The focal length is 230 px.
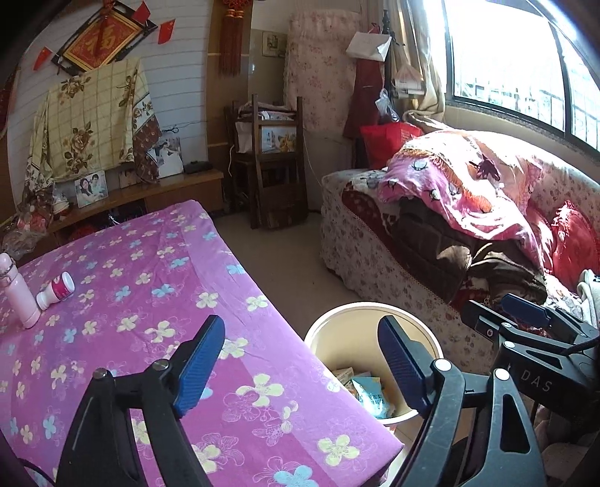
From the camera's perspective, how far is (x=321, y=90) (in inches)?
53.12

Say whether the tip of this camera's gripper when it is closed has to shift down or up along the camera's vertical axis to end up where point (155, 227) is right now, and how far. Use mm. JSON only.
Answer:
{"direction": "up", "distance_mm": 122}

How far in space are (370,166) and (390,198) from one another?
0.459 m

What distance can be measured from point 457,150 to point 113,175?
2.009 meters

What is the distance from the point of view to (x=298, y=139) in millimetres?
1449

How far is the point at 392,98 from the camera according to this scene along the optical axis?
1144 millimetres

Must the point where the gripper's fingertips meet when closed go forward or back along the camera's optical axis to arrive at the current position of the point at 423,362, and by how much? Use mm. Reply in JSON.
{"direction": "back", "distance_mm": 55}

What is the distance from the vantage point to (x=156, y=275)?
1.300 ft

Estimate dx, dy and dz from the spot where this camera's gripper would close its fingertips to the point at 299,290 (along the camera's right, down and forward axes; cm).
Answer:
(0.2, 11.8, 92.2)

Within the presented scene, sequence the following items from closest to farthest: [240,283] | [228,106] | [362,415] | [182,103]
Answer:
[362,415], [240,283], [182,103], [228,106]

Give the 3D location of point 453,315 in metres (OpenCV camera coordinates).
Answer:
(0.448, 0.169, 0.547)

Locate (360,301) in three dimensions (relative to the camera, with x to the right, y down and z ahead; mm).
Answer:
(273, 195, 991)

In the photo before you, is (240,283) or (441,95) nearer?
(240,283)

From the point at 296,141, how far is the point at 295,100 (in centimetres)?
35.7

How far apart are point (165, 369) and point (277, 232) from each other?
58.86 inches

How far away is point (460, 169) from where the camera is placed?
0.598m

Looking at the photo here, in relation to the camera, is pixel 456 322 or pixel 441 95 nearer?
pixel 456 322

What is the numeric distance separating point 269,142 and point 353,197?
88.5cm

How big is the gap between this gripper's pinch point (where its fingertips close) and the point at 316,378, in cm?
15.7

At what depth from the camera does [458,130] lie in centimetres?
77.3

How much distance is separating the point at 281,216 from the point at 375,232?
2.978ft

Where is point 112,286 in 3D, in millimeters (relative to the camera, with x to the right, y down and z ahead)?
(-386, 59, 358)

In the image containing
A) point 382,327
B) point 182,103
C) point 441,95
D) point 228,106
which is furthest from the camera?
point 228,106

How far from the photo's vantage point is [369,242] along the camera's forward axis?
0.807 metres

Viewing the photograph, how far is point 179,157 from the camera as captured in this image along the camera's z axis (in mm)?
1421

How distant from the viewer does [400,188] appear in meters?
0.587

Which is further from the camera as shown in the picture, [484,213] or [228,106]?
[228,106]
